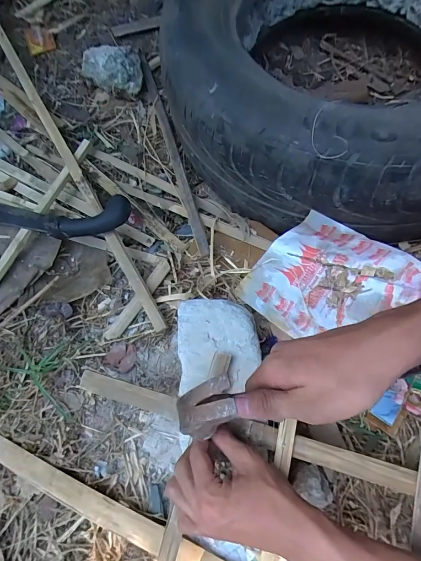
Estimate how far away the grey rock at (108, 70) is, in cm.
63.7
